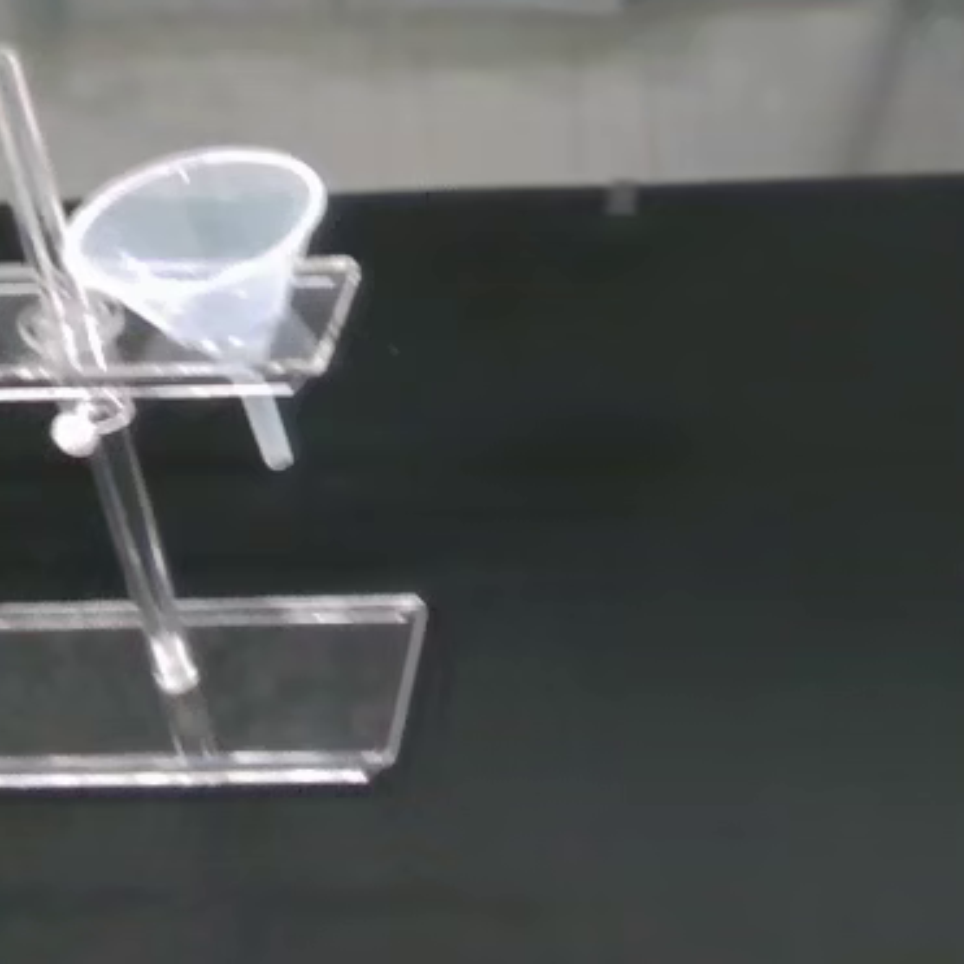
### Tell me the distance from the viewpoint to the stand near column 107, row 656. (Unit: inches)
27.4 inches

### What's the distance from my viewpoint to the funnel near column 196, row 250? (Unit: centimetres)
57.1 centimetres

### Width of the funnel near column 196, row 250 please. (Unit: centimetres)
7.5 centimetres

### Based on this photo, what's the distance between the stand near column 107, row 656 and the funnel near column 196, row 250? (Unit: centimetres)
22.2 centimetres

